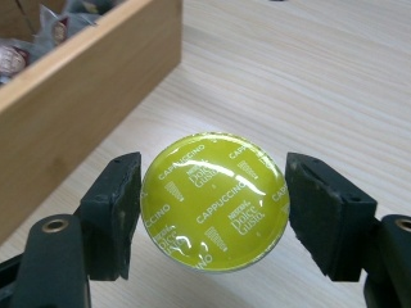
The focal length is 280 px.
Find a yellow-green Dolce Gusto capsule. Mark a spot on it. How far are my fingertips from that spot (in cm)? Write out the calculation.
Where the fingertips would meet: at (210, 175), depth ~ 11.2 cm
Yellow-green Dolce Gusto capsule: at (215, 203), depth ~ 8.7 cm
Forward = object depth - fingertip depth = 8.7 - 11.2 = -2.5 cm
Right of the fingertips ~ -0.1 cm
Down from the fingertips ~ 0.7 cm
Total distance = sqrt(forward**2 + right**2 + down**2) = sqrt((-2.5)**2 + (-0.1)**2 + 0.7**2) = 2.6 cm
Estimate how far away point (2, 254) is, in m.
0.158
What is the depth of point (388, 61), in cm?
27.2
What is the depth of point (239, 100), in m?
0.234
